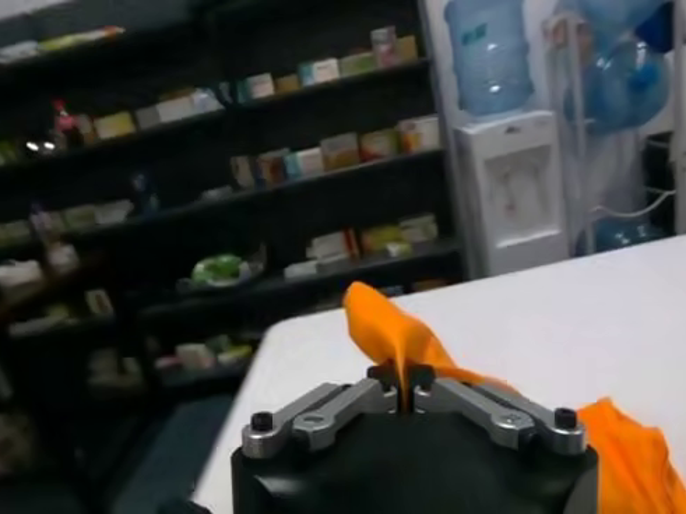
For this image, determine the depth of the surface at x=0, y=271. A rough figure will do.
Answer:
Roughly 159 centimeters from the viewpoint.
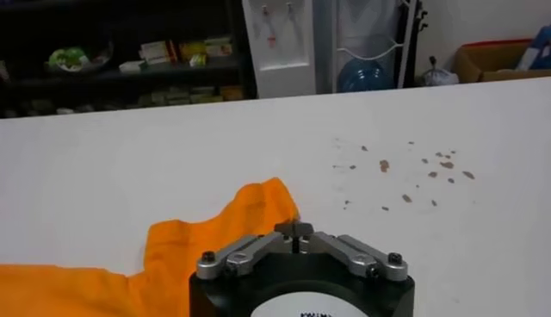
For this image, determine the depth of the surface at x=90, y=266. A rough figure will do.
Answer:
Roughly 22 centimeters from the viewpoint.
